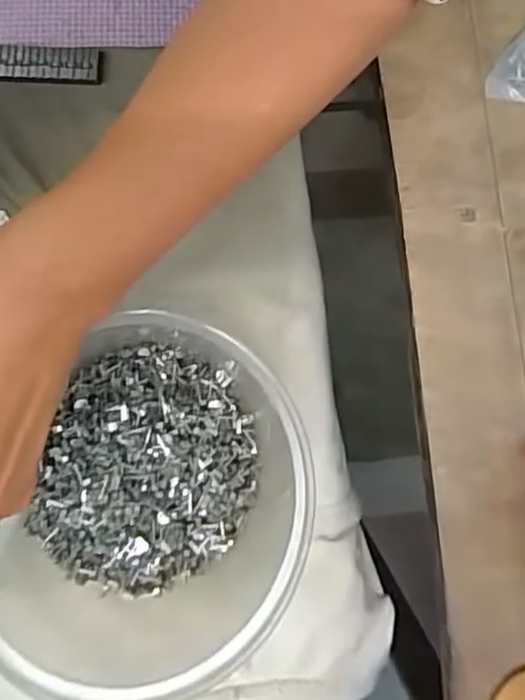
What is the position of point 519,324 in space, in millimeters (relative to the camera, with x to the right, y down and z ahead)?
(127, -17, 312)

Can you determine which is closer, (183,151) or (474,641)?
(183,151)

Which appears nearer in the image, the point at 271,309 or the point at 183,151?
the point at 183,151

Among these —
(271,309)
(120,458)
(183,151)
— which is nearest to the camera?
(183,151)

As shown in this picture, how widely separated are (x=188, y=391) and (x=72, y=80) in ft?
0.567

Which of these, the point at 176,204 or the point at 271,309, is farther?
the point at 271,309

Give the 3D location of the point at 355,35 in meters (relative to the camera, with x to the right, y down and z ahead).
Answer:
(0.035, -0.115, 0.200)

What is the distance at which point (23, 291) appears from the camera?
0.576 feet

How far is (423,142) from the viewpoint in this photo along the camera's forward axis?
298mm

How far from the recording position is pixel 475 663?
12.78 inches

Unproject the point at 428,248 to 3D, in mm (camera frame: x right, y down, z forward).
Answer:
(84, -54, 303)

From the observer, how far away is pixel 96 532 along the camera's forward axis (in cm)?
30.2

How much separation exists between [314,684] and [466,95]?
0.986 feet

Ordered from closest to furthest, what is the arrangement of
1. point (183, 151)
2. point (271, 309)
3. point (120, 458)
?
point (183, 151) → point (120, 458) → point (271, 309)

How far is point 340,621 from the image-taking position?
1.166ft

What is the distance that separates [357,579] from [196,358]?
14.3 cm

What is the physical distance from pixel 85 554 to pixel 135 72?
0.775 feet

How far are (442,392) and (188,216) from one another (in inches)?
6.68

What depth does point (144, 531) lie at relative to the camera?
0.993 feet

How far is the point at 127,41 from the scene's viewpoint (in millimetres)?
308

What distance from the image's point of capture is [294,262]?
0.332 m

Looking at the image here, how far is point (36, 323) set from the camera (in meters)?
0.180
